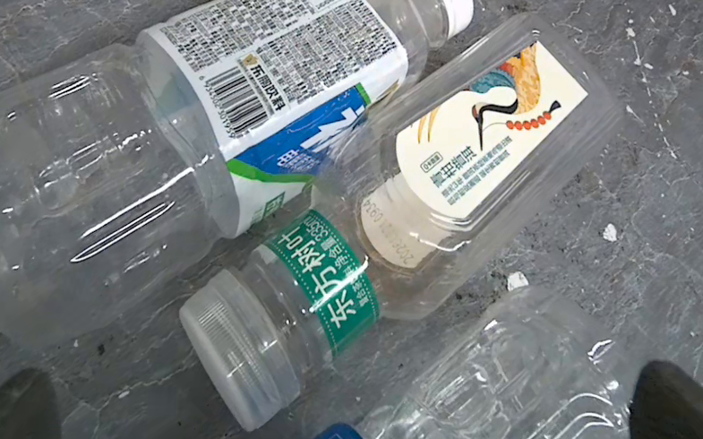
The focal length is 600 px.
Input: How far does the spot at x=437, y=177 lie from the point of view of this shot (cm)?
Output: About 19.1 centimetres.
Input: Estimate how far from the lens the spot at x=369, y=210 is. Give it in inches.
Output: About 7.5 inches.
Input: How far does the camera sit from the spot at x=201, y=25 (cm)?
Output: About 18.6 centimetres.
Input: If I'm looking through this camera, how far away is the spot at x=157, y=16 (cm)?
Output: About 25.7 centimetres.
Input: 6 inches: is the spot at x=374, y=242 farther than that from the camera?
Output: Yes.
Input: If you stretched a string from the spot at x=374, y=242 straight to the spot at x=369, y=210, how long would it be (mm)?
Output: About 9 millimetres.
